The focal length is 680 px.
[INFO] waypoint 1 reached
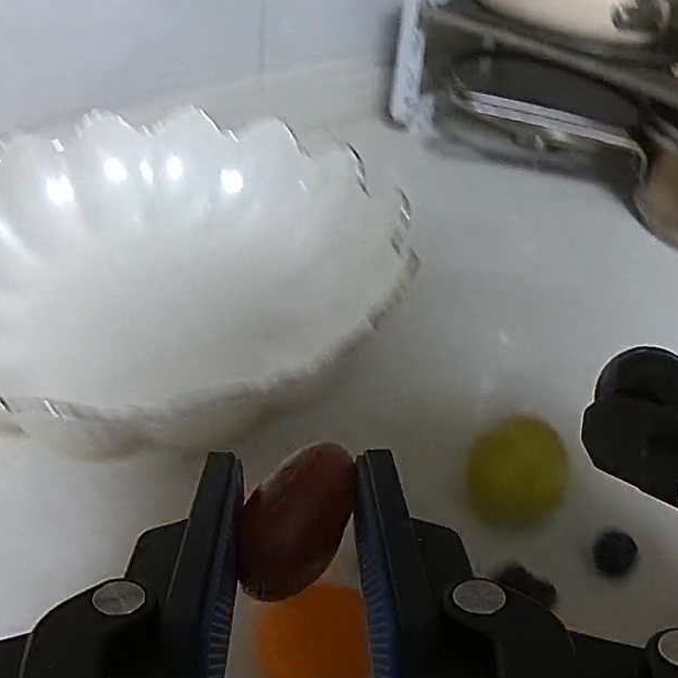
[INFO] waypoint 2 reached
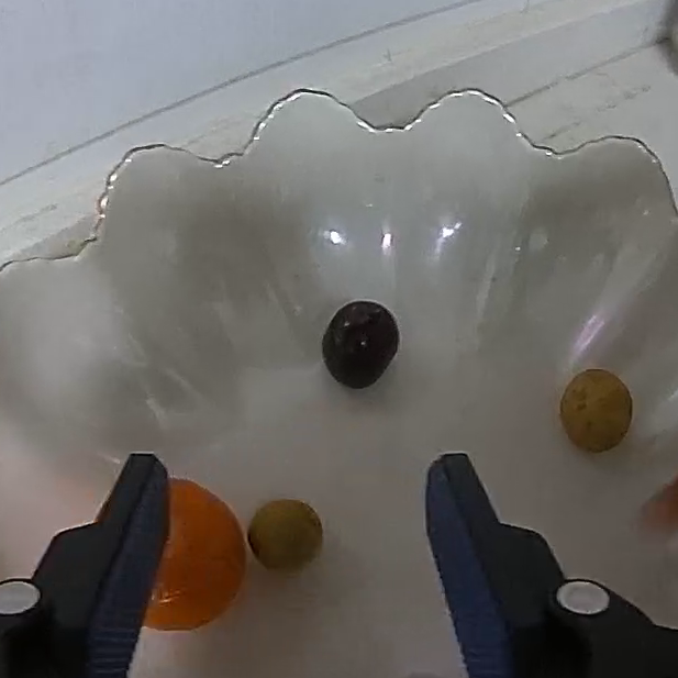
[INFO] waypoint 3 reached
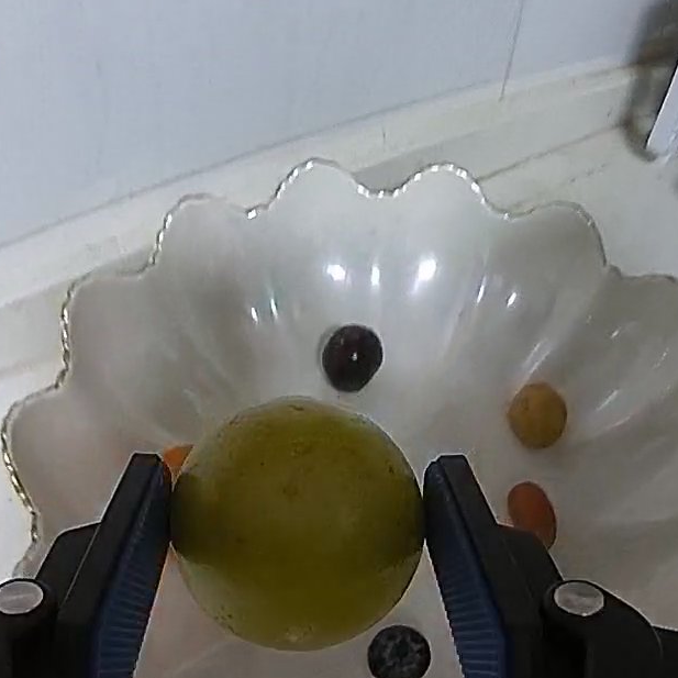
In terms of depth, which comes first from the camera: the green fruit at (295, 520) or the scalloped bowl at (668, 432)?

the green fruit

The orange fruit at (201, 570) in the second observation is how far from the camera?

approximately 6.8 inches

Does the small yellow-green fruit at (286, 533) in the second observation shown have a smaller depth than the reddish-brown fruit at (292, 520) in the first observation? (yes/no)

no

